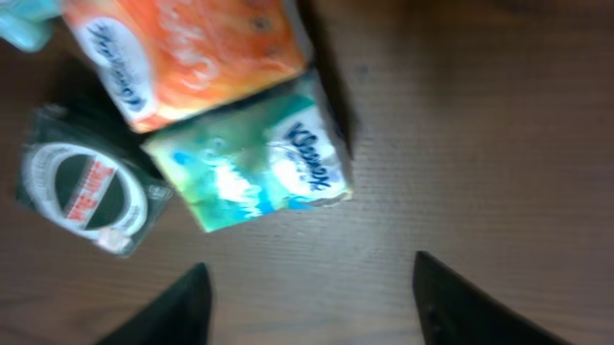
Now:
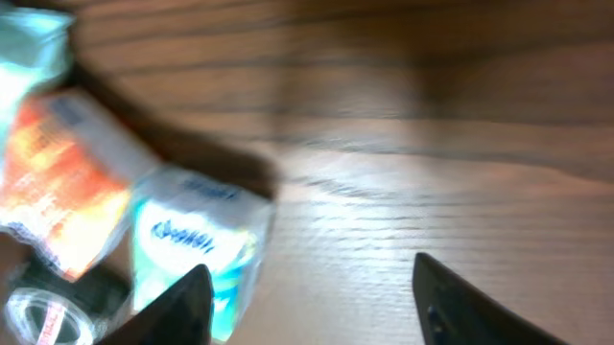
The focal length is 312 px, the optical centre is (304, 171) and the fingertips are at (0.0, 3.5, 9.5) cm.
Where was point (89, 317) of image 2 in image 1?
[141, 182]
